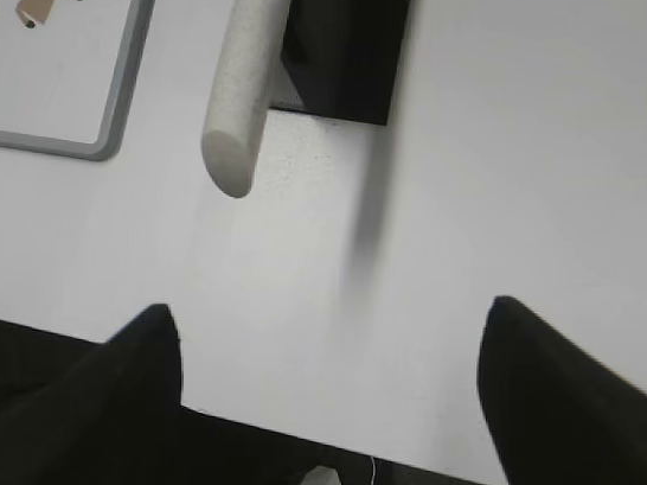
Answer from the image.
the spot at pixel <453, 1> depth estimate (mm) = 352
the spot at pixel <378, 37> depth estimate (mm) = 351
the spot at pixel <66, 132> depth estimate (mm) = 371
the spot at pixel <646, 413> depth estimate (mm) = 77
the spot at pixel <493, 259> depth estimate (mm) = 328
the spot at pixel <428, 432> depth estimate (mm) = 322
